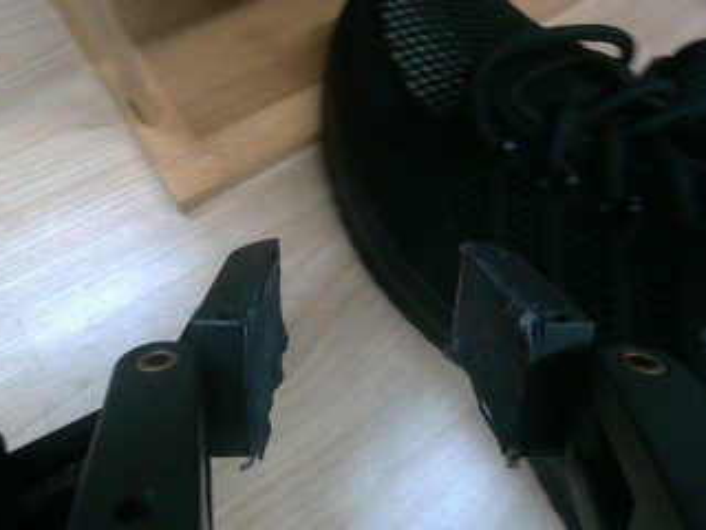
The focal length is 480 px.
Depth estimate for the point at (93, 259), please. In millimetres, please. Use a full sentence.
In camera coordinates, the point at (93, 259) has a depth of 179mm.
Next: the point at (669, 36) or the point at (58, 142), which is closer to the camera? Use a full sentence.
Measured from the camera, the closer of the point at (669, 36) and the point at (58, 142) is the point at (58, 142).
How far off is the point at (62, 115) from whoever took this picture in millimetres? Use a full sentence.
Along the camera's viewing axis, the point at (62, 115) is 194mm out.
What distance separates the point at (93, 259) from the point at (321, 425) in millimetres? Use a full sentence.
Between the point at (93, 259) and the point at (321, 425), the distance is 107mm.
